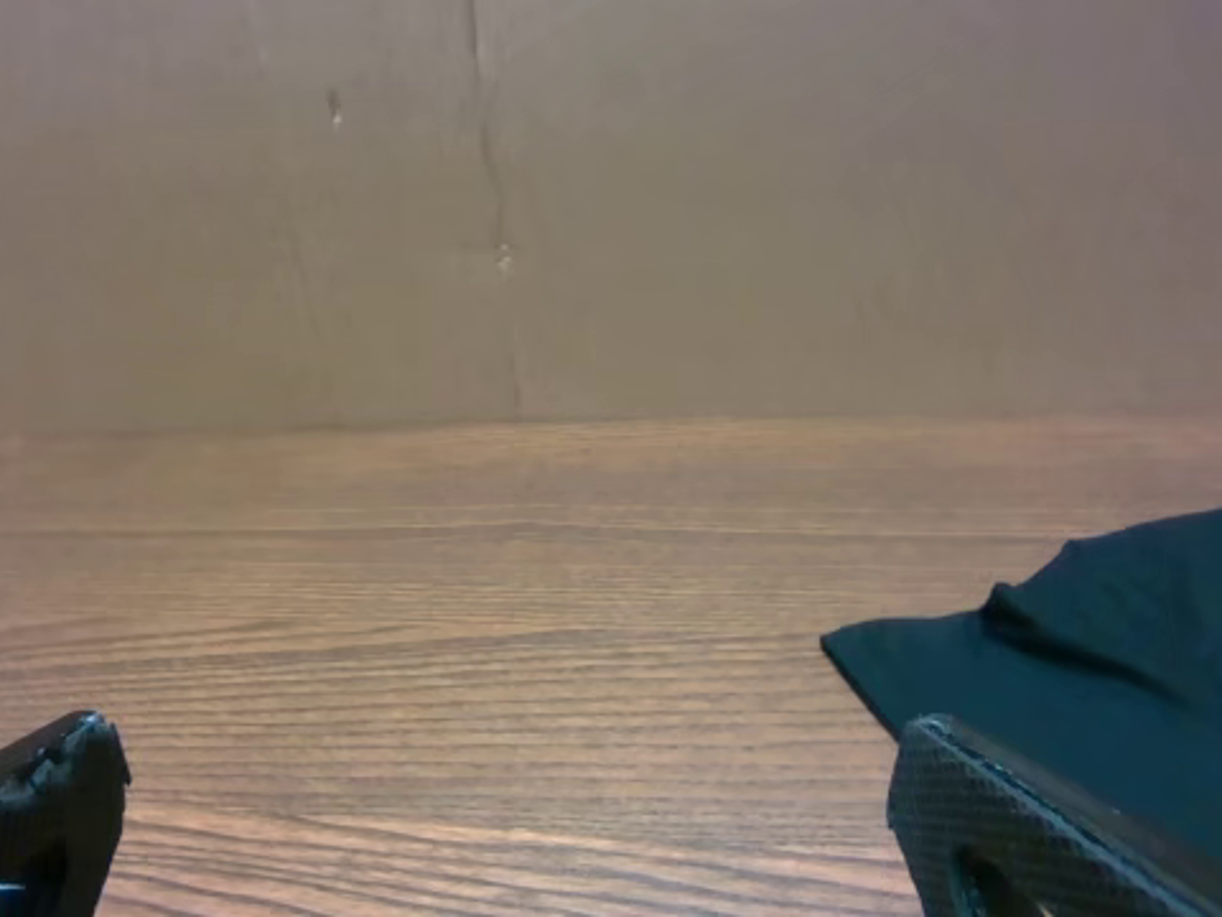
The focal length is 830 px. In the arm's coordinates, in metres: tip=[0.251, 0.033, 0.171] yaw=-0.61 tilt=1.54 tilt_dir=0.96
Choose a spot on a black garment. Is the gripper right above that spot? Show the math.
Black garment: pixel (1134, 666)
Where the gripper would land: below the image
Error right in the image ~ 0.241 m
Error up in the image ~ 0.195 m
Image right, in the arm's axes = (cos(yaw), sin(yaw)) = (cos(-0.61), sin(-0.61)) = (0.820, -0.573)
Image up, in the arm's axes = (-sin(yaw), cos(yaw)) = (0.573, 0.820)
Move = error right * image right + error up * image up = 0.241 * (0.820, -0.573) + 0.195 * (0.573, 0.820) = (0.309, 0.022) m
Target = tip + move = (0.251, 0.033) + (0.309, 0.022) = (0.560, 0.055) m
Distance to move = sqrt(0.309**2 + 0.022**2) = 0.310 m
Lined up (within 0.02 m)? 0.310 >= 0.02, so no
